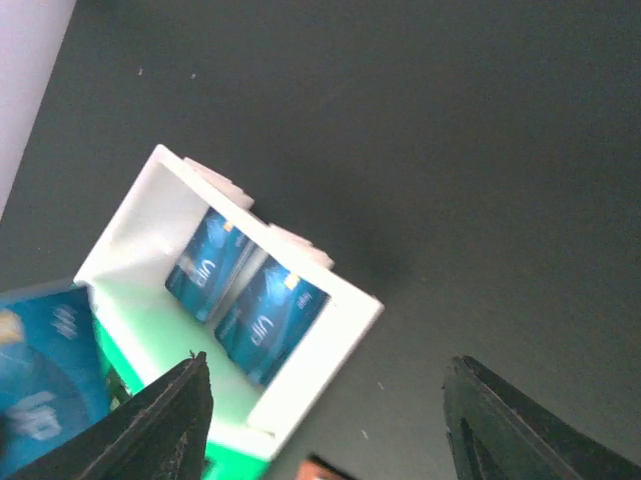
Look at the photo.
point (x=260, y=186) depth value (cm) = 32.2
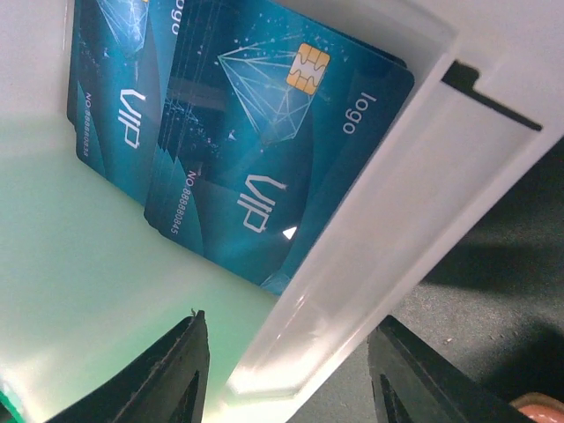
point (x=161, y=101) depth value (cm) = 10.9
